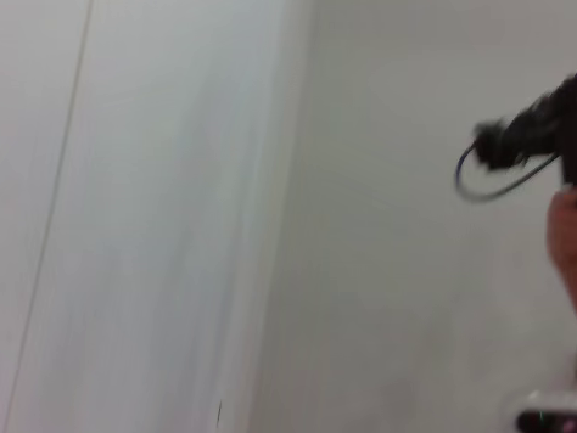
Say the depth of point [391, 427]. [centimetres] 163.6 cm
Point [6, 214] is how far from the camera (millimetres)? 525 mm
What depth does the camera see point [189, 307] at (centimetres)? 102.5 cm
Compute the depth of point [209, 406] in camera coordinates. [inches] 49.7 in
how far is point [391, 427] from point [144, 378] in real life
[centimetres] 88.1 cm
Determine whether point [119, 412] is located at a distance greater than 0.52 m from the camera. yes
